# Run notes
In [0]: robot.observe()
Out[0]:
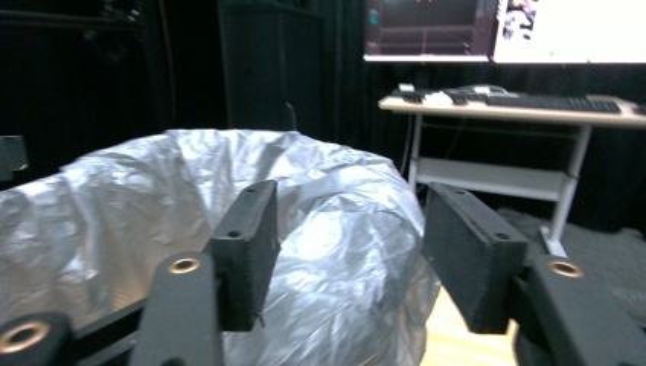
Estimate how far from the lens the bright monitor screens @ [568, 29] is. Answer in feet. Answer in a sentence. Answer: The bright monitor screens @ [568, 29] sit 4.4 feet from the camera.
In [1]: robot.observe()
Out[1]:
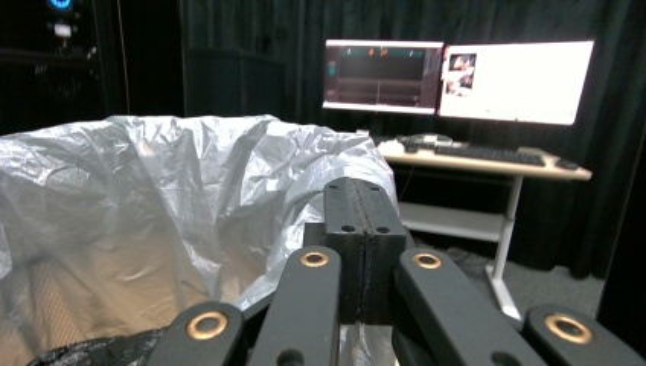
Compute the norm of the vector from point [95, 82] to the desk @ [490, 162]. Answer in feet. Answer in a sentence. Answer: The distance separating point [95, 82] and the desk @ [490, 162] is roughly 5.3 feet.
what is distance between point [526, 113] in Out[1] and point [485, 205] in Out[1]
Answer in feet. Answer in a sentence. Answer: The actual distance between point [526, 113] in Out[1] and point [485, 205] in Out[1] is close to 1.8 feet.
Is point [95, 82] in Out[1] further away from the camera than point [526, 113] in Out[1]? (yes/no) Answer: no
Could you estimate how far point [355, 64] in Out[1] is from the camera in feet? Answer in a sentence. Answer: The scene depth at point [355, 64] in Out[1] is 5.8 feet.
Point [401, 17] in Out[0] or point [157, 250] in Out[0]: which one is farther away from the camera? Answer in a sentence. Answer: Of point [401, 17] in Out[0] and point [157, 250] in Out[0], the more distant from the viewpoint is point [401, 17] in Out[0].
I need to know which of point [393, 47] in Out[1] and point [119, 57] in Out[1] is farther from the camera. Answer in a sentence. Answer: Between point [393, 47] in Out[1] and point [119, 57] in Out[1], the more distant from the lens is point [393, 47] in Out[1].
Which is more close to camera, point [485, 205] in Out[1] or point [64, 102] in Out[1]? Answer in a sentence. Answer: Of point [485, 205] in Out[1] and point [64, 102] in Out[1], the one in front from the camera's view is point [64, 102] in Out[1].
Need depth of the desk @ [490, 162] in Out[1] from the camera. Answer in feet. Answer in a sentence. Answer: The desk @ [490, 162] in Out[1] has a depth from the camera of 4.5 feet.
